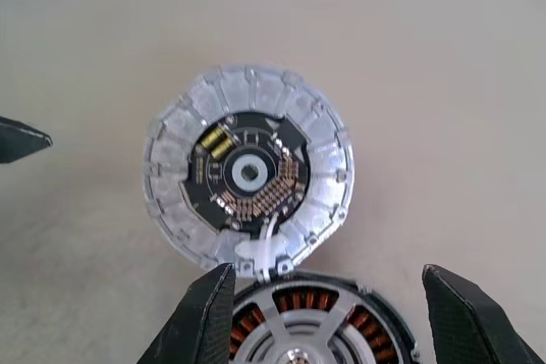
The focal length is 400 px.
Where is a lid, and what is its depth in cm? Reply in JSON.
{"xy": [250, 155], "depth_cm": 16.2}
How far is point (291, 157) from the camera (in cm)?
16.4
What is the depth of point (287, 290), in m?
0.153
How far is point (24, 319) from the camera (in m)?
0.213
